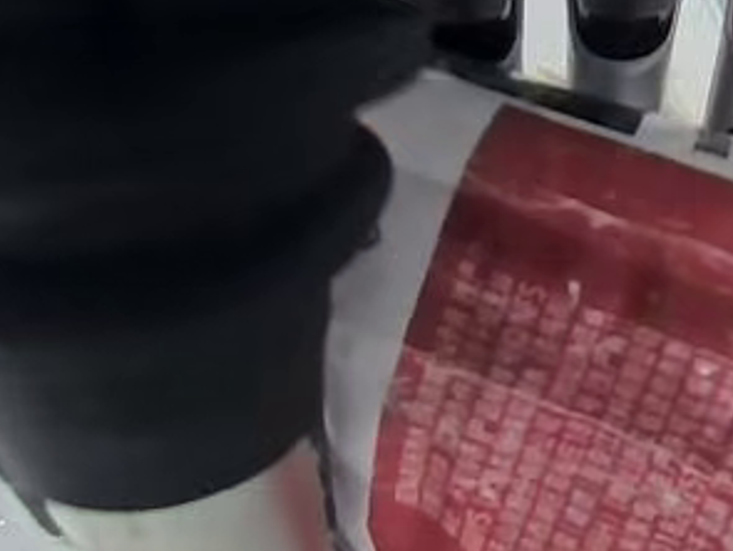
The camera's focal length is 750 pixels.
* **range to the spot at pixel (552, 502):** 75 mm
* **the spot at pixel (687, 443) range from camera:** 70 mm
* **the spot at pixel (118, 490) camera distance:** 64 mm
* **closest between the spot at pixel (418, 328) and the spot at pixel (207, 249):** The spot at pixel (207, 249)
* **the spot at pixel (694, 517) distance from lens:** 70 mm
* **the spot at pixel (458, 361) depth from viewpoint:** 78 mm
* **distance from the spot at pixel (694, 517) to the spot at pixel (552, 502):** 15 mm
